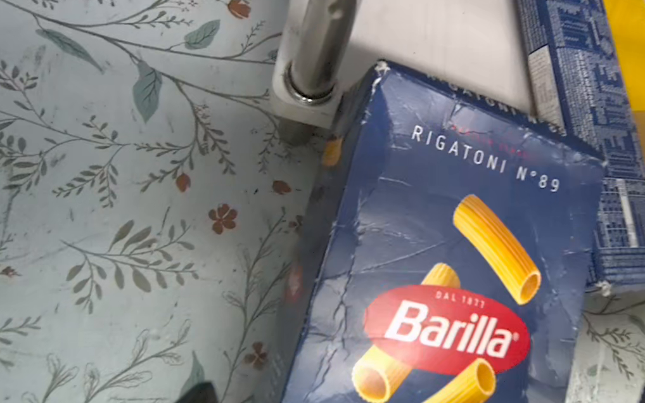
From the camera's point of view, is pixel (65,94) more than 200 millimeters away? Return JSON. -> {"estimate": true}
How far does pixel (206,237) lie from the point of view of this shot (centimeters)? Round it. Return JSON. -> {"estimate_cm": 28}
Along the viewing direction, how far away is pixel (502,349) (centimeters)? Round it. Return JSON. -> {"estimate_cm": 19}
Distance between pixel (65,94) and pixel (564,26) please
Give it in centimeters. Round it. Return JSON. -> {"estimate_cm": 32}
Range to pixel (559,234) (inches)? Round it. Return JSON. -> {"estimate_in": 7}
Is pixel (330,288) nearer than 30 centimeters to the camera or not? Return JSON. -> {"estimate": true}
